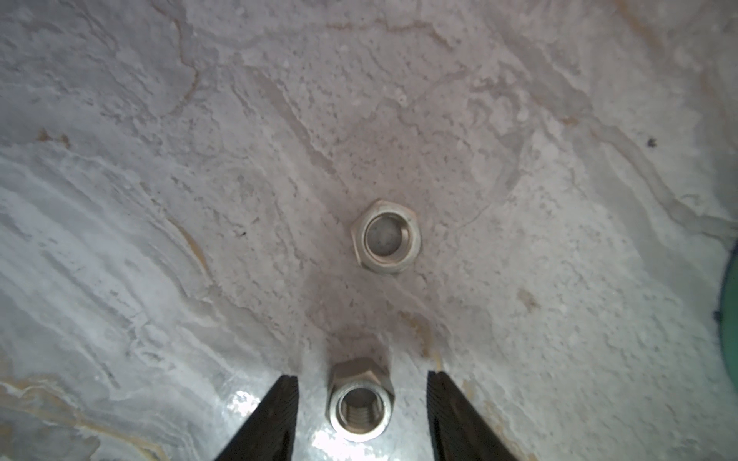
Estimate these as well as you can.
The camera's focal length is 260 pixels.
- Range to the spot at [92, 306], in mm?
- The spot at [92, 306] sits about 98 mm away.
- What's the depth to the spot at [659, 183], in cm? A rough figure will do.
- Its depth is about 10 cm.
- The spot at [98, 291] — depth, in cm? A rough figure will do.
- Around 10 cm.
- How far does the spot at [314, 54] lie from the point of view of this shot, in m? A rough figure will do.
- About 0.09 m.
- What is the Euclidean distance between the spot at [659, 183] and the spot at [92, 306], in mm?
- My estimate is 228 mm.
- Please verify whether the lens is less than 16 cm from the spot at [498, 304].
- yep
